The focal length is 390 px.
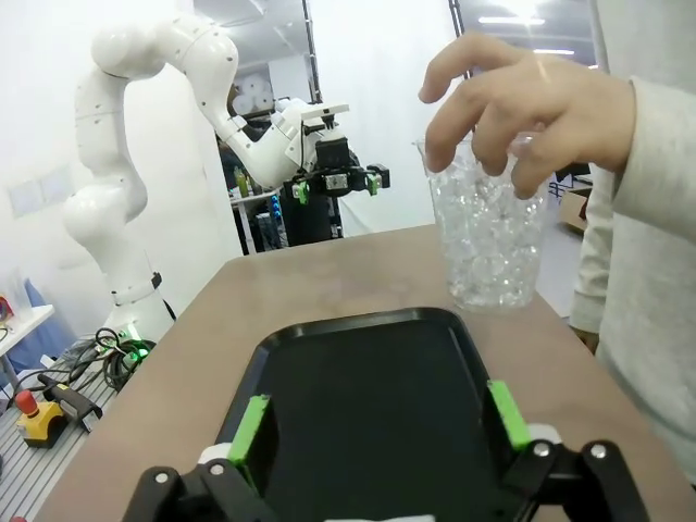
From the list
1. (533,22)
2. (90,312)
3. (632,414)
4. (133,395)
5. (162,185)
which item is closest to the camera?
(632,414)

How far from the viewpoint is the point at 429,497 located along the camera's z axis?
10.14 inches

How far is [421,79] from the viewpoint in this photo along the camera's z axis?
6.883 feet

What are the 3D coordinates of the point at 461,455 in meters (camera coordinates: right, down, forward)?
(0.094, 0.152, 0.291)

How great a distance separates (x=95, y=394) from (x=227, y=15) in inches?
147.98

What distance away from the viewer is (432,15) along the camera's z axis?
200.6 centimetres

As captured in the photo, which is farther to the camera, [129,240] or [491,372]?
[129,240]

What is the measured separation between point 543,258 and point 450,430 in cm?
281.2

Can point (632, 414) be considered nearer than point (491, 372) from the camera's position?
Yes

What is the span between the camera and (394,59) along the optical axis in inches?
81.87

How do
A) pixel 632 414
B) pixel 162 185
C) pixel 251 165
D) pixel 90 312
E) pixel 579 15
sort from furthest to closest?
pixel 579 15, pixel 90 312, pixel 162 185, pixel 251 165, pixel 632 414

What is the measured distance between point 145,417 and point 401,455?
0.305 m

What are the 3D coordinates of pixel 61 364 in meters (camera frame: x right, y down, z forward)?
(-0.689, 0.222, 0.738)

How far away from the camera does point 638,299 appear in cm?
30.8

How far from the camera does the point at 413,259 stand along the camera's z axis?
2.386ft

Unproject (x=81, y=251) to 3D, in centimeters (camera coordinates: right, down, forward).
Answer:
(-144.6, -11.2, 176.0)

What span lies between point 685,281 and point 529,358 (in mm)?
195

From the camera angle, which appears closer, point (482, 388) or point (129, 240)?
point (482, 388)

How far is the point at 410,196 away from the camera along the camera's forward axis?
2.322 meters

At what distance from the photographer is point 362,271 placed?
0.708m

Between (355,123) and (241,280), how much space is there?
67.58 inches

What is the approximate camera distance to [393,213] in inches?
93.39

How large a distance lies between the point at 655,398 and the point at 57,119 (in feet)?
7.749
